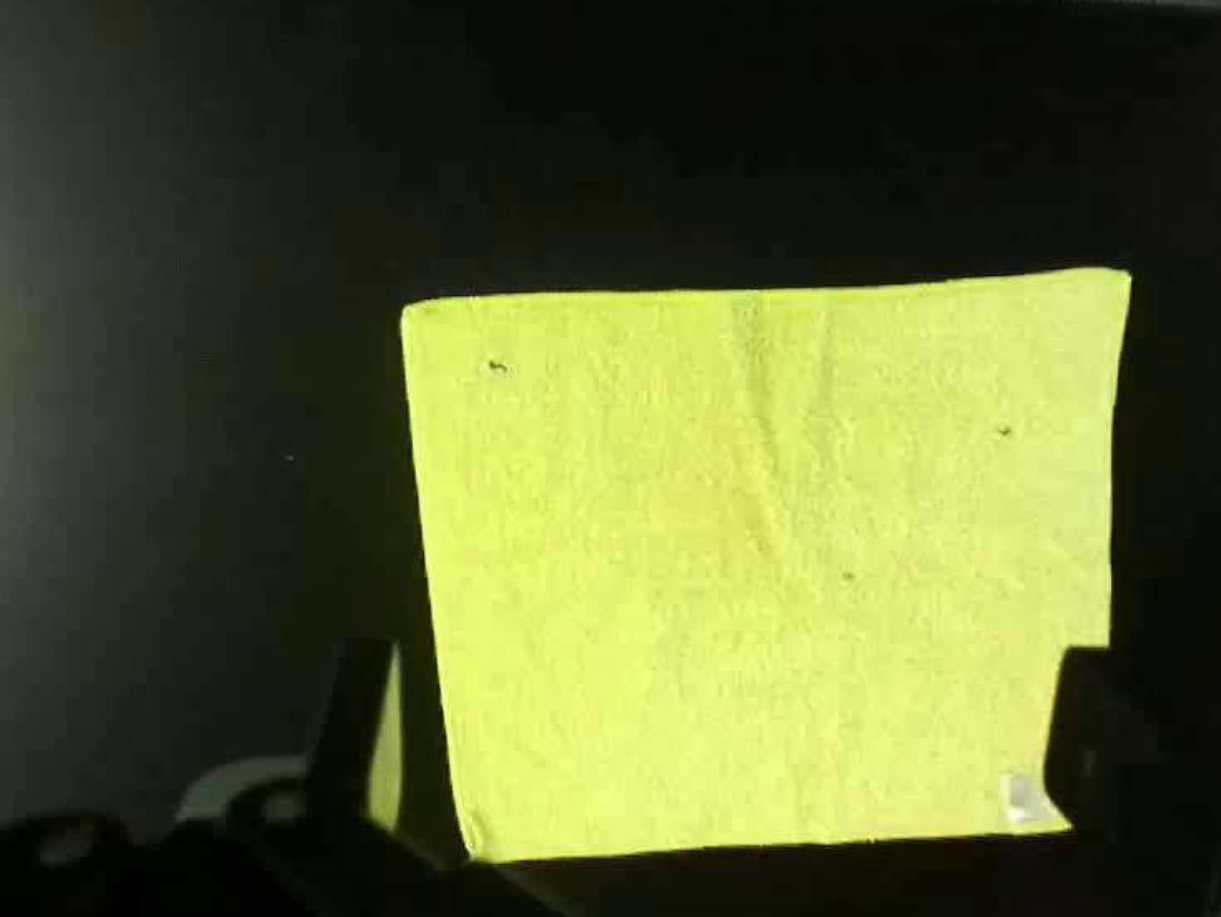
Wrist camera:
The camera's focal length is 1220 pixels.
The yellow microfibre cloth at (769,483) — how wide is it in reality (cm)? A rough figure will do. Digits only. 36
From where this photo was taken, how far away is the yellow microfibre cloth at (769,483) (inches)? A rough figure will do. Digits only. 25
